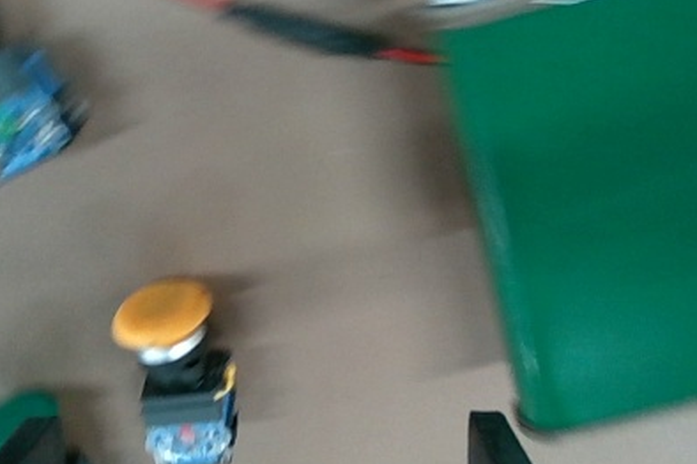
Q: If this image were a map with north pointing up, which of the yellow-capped button located at 172,360 or the dark-green conveyor belt located at 662,179 would lie further north?
A: the dark-green conveyor belt
Q: Taking image rows numbered from the bottom, is the row of the green-capped button located at 0,420 minus the row of the dark-green conveyor belt located at 662,179 positive or negative?
A: negative
Q: If a reach ended at the dark-green conveyor belt located at 662,179 instead of the green-capped button located at 0,420, which way must the arm go to fix it, left or right?
A: left
Q: For someone standing opposite the camera and facing it, is the green-capped button located at 0,420 to their right or left of the dark-green conveyor belt located at 662,179?
A: right
